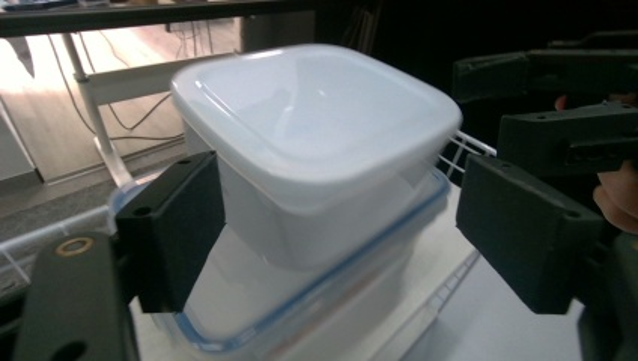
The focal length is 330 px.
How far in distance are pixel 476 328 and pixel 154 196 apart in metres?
0.477

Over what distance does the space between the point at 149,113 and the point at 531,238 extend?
2.058 meters

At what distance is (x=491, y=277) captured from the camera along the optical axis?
0.501 metres

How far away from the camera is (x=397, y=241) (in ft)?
0.634

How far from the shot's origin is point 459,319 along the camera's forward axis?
442 millimetres

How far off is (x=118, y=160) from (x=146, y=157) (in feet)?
0.419

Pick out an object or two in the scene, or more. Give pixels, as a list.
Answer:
- white container [315,128]

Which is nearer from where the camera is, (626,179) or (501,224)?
(501,224)

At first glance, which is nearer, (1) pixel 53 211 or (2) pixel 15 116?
(1) pixel 53 211

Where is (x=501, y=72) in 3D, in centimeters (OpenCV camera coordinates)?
(10.7, -6.3, 19.1)

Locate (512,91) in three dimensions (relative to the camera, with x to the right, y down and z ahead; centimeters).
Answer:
(11.5, -5.4, 19.4)

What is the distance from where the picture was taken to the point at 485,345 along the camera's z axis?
16.52 inches

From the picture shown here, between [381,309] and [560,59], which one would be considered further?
[381,309]

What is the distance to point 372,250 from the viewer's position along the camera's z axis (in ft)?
0.580

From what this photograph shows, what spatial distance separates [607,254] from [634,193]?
0.147 metres

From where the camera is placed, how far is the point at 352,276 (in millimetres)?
173

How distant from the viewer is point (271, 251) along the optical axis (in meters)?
0.166

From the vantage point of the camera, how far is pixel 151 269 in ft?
0.240
